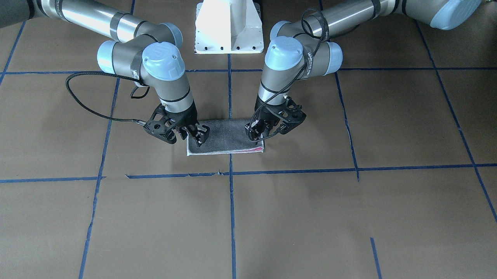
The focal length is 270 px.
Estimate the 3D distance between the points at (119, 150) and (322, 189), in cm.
64.9
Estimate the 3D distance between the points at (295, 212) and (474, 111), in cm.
76.8
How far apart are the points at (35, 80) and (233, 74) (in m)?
0.69
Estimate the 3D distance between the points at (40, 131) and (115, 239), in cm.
44.1
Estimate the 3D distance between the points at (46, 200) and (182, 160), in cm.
40.0
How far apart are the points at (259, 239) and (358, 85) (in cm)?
66.2
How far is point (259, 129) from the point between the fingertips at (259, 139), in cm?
7.0
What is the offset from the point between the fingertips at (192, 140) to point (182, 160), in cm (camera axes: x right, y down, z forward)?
-3.9, 6.2, 3.3
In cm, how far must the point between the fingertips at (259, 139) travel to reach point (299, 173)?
16.5
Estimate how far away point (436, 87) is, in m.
1.01
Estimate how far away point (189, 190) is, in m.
0.81
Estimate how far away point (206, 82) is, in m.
0.97
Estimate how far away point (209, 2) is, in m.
0.96
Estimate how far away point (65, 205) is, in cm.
77.7
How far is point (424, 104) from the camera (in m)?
0.97
